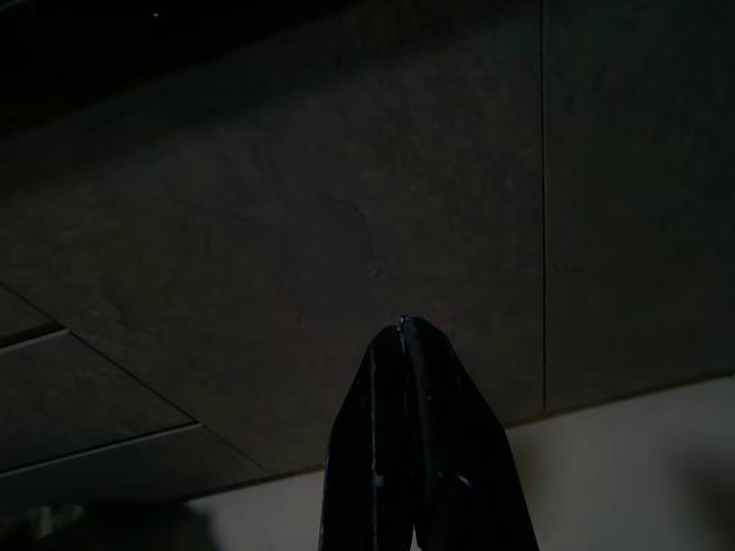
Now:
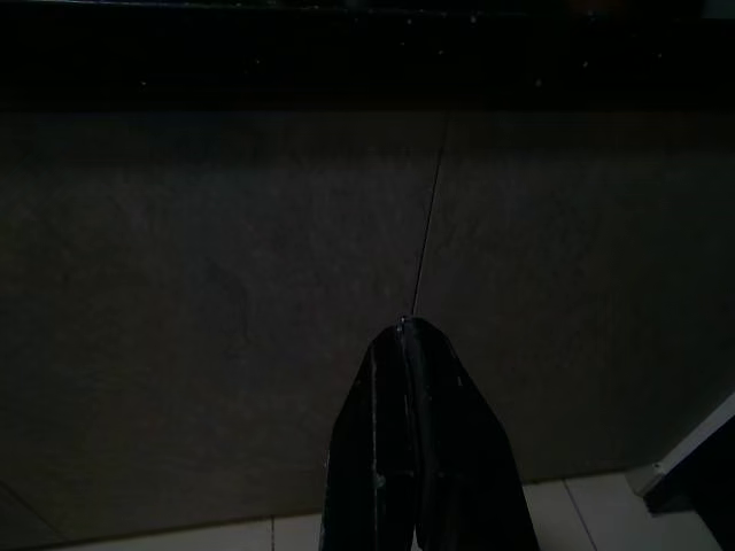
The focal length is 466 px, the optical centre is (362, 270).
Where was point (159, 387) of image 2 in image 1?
[310, 328]
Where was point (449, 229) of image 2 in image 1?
[569, 90]
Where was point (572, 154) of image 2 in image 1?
out of view
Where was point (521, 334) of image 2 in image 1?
[685, 198]
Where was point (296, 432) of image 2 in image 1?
hidden
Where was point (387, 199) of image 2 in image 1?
[488, 74]
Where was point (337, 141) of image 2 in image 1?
[417, 23]
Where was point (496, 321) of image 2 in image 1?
[649, 189]
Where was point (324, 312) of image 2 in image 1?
[448, 221]
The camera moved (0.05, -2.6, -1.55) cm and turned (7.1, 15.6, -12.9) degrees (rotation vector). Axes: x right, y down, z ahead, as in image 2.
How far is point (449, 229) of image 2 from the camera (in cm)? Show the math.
In image 1: (569, 90)
Lens distortion: small
Corrected for the turn = (569, 90) rotated by (-7.1, -15.6, 12.9) degrees = (451, 196)
Parallax in y = 196 - 229 = -33 px
Pixels from centre = 196 - 270 = -74 px
Depth = (focal length * move down - pixels from centre * move ahead) / parallax = (466 * (-2.6) - (-74) * (-1.55)) / (-33) = (-1211.6 - 114.7) / (-33) = -1326.3 / (-33) = 40.2 cm
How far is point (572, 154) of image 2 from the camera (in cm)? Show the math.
In image 1: out of view, so can't triangulate
Depth ~ 36.5 cm
